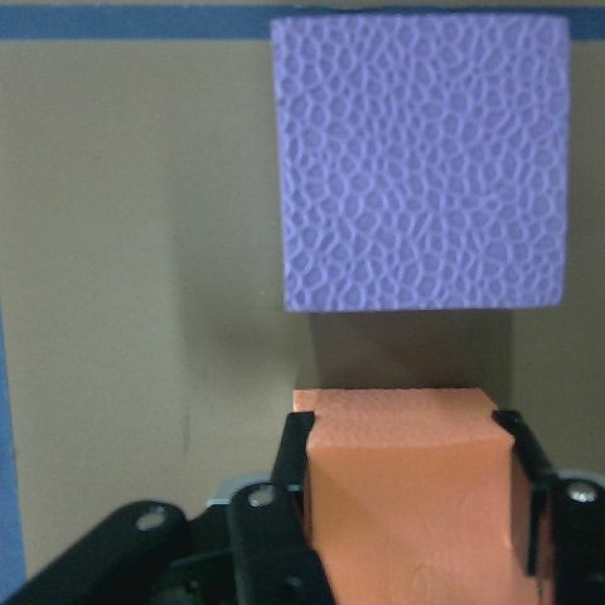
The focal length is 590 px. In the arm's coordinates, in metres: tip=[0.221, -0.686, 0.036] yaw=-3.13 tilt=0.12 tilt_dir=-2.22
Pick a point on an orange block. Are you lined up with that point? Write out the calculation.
Orange block: pixel (410, 465)
Where the gripper would land: (405, 443)
Error right in the image: about -0.002 m
Error up in the image: about 0.003 m
Image right, in the arm's axes = (cos(yaw), sin(yaw)) = (cos(-3.13), sin(-3.13)) = (-1.000, -0.012)
Image up, in the arm's axes = (-sin(yaw), cos(yaw)) = (0.012, -1.000)
Move = error right * image right + error up * image up = -0.002 * (-1.000, -0.012) + 0.003 * (0.012, -1.000) = (0.002, -0.003) m
Target = tip + move = (0.221, -0.686) + (0.002, -0.003) = (0.223, -0.689) m
Distance to move = sqrt(0.002^2 + (-0.003)^2) = 0.004 m
Lined up (within 0.02 m)? 0.004 < 0.02, so yes
